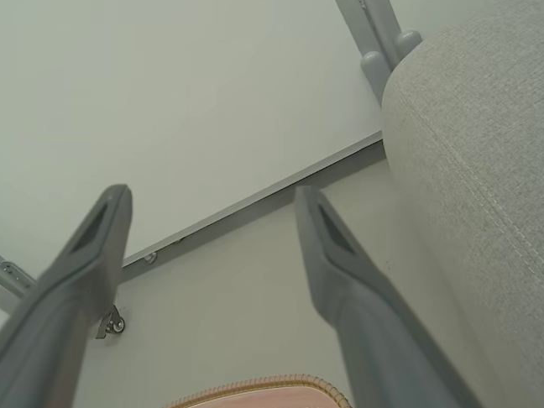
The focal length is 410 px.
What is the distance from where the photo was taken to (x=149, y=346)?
0.862 meters

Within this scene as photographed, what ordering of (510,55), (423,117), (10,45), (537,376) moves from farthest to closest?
(10,45), (423,117), (510,55), (537,376)

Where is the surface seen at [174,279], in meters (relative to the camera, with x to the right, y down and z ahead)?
(-0.231, 0.178, 0.971)

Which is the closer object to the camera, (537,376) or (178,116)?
(537,376)

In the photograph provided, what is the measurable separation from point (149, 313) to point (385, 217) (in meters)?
0.553

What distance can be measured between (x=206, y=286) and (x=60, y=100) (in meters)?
0.491

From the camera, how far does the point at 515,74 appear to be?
0.342m

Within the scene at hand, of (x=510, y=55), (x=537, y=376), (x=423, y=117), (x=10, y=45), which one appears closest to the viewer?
(x=537, y=376)

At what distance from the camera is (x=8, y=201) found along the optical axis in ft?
2.789

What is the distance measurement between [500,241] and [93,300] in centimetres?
27.9

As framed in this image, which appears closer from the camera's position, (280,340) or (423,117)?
(423,117)

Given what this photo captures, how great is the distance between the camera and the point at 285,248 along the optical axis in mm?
863

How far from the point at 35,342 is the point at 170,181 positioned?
32.38 inches

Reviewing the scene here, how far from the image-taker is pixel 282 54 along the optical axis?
726 mm

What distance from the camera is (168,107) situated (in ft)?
2.492

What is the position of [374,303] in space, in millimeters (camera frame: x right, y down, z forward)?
(18, 18, 82)

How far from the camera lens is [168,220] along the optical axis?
92.6 cm

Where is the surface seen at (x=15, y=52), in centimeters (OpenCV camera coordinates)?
(-46.3, -27.4, 65.9)

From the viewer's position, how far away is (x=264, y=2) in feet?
2.199

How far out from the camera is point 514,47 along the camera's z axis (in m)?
0.361

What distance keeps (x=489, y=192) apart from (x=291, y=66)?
505 mm

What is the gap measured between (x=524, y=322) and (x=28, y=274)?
3.460ft

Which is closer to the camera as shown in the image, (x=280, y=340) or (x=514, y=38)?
(x=514, y=38)
